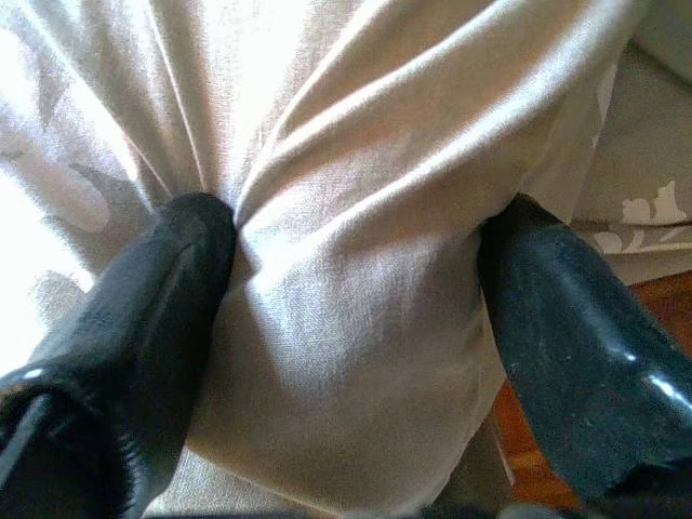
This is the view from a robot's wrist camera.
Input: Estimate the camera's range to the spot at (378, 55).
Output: 0.068m
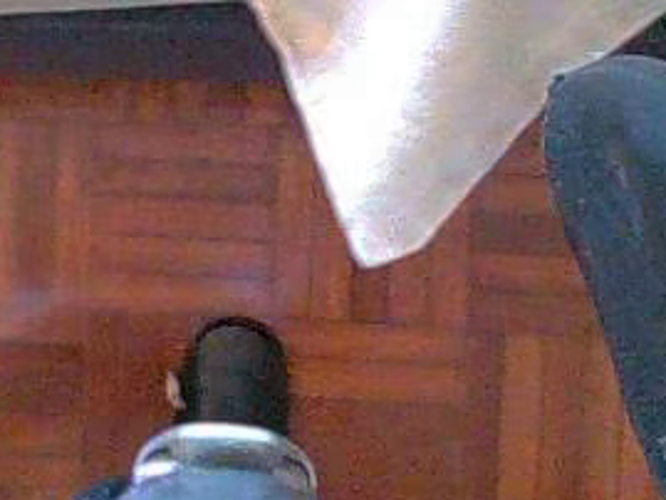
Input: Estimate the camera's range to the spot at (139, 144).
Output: 0.654m
